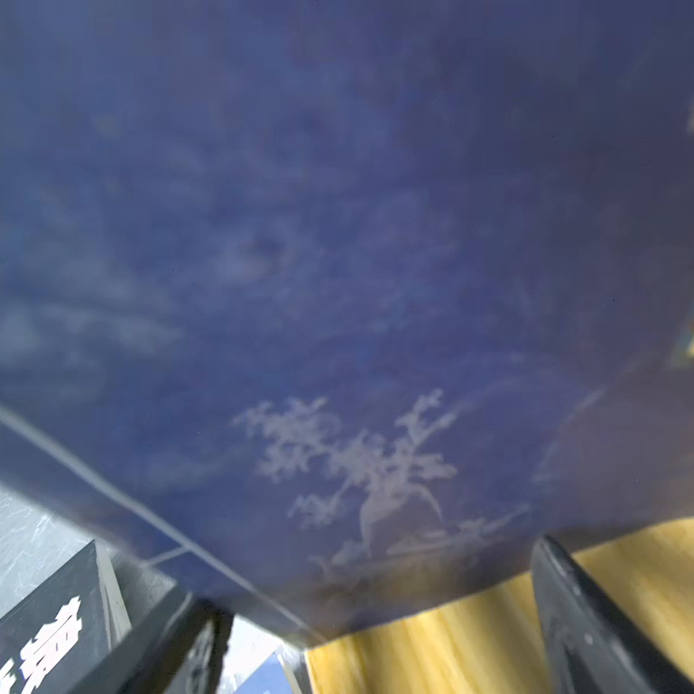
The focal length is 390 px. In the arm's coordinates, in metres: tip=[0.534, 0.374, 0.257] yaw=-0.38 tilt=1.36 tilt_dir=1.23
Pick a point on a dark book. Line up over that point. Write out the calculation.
Dark book: pixel (45, 644)
Spot straight below the gripper: below the picture
Error right in the picture ≈ -0.293 m
Error up in the picture ≈ 0.053 m
Picture right, in the arm's axes = (cos(yaw), sin(yaw)) = (cos(-0.38), sin(-0.38)) = (0.929, -0.371)
Picture up, in the arm's axes = (-sin(yaw), cos(yaw)) = (0.371, 0.929)
Move = error right × picture right + error up × picture up = -0.293 × (0.929, -0.371) + 0.053 × (0.371, 0.929) = (-0.253, 0.158) m
Goal = tip + move = (0.534, 0.374) + (-0.253, 0.158) = (0.281, 0.532) m
Length of the move = √((-0.253)² + 0.158²) = 0.298 m
Lined up already (within 0.02 m)? 0.298 ≥ 0.02, so no
